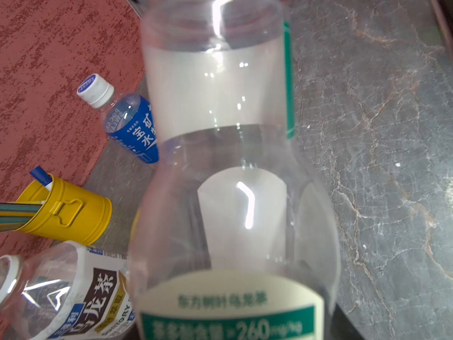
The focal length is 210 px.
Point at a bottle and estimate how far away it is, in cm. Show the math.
Location: (126, 117)
Edges: (109, 135), (139, 95)
Size in pixels = sqrt((139 - 109)^2 + (135 - 95)^2) = 50 px
Actual size: about 5.9 cm
Depth = focal length * actual size / size in pixels = 210 * 5.9 / 50 = 24.8 cm
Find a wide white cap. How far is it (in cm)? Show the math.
Location: (94, 89)
Edges: (86, 102), (104, 80)
Size in pixels = sqrt((104 - 86)^2 + (102 - 80)^2) = 28 px
Actual size: about 2.9 cm
Depth = focal length * actual size / size in pixels = 210 * 2.9 / 28 = 21.8 cm
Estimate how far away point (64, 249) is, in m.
0.168
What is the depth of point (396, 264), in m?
0.217
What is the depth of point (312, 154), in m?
0.313
